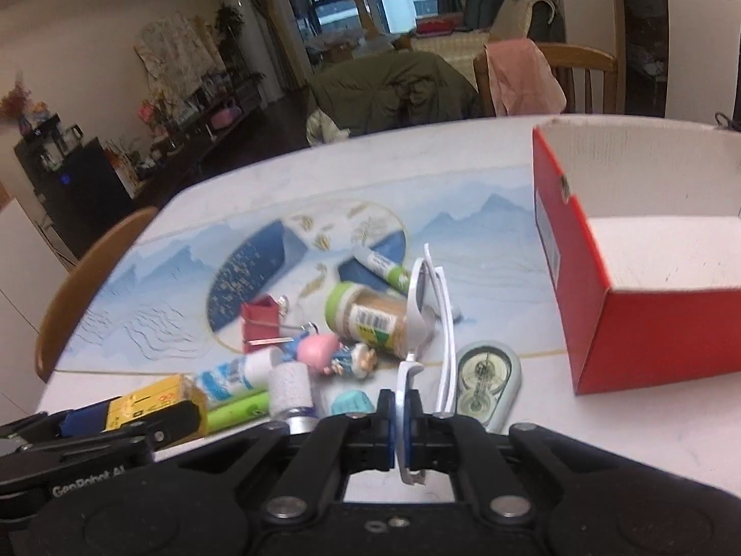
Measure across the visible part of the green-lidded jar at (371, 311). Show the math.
True span: about 4.1 cm
Endpoints: (361, 342), (378, 291)
Span in the image = sqrt((378 - 361)^2 + (342 - 291)^2) = 54 px
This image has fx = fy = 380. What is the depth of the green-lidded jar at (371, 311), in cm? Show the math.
Depth = focal length * true span / span in the image = 380 * 4.1 / 54 = 28.9 cm
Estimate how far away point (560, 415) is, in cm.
23.9
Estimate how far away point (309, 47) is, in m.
2.739
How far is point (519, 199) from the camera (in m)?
0.409
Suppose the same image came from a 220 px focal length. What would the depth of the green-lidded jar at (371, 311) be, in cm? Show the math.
Depth = focal length * true span / span in the image = 220 * 4.1 / 54 = 16.7 cm
